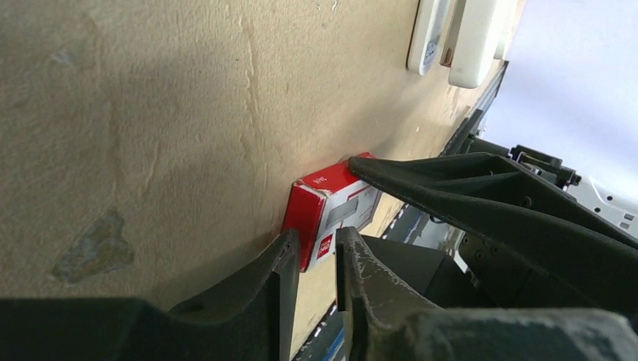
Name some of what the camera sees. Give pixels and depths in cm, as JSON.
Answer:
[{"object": "white stapler", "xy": [477, 16], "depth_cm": 17.4}]

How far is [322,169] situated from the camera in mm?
167

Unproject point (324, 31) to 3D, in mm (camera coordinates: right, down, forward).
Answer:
(2, -50, 124)

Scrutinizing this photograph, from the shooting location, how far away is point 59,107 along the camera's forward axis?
0.212ft

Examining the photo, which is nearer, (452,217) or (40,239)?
(40,239)

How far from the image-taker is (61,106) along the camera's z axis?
6.5 cm

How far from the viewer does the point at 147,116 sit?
8.0 cm

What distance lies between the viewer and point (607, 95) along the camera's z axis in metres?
0.631

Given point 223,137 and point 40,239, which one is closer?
point 40,239

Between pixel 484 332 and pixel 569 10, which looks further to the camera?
pixel 569 10

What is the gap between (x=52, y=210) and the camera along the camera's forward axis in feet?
0.233

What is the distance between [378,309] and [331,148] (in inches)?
4.09

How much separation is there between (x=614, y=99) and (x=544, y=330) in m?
0.799

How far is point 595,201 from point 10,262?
0.516 meters

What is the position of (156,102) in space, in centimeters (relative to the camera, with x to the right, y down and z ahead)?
(-3.4, -1.6, 8.0)

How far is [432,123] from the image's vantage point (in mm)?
338

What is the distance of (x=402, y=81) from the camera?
8.47 inches

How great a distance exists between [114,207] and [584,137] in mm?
827
